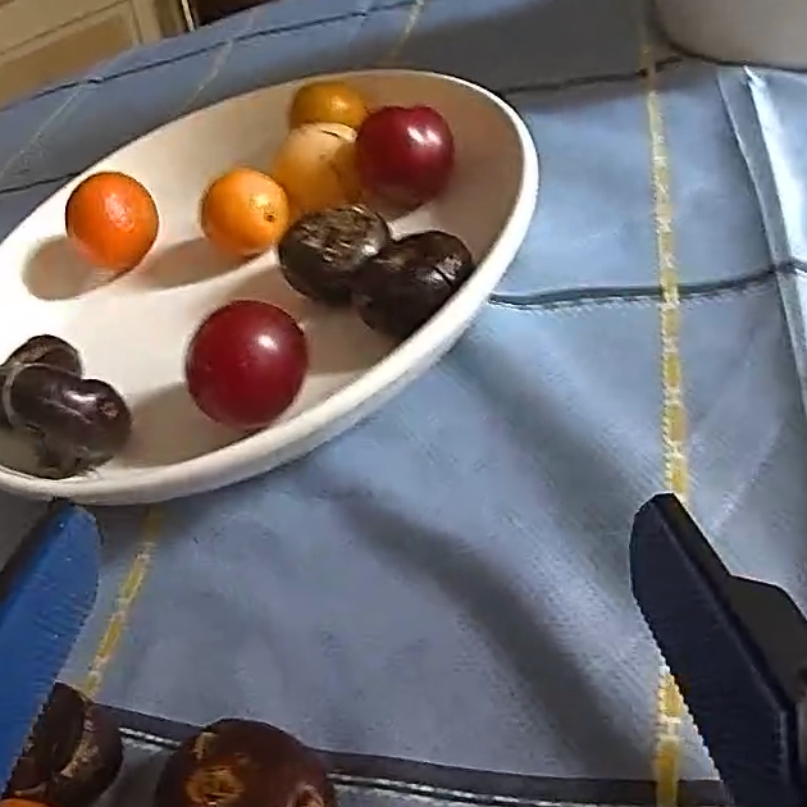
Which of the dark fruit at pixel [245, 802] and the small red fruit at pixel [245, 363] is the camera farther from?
The small red fruit.
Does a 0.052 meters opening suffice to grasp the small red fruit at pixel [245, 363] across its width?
Yes.
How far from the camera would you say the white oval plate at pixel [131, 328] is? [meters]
~0.318 meters.
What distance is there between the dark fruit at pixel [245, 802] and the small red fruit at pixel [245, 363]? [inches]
~4.8 inches.
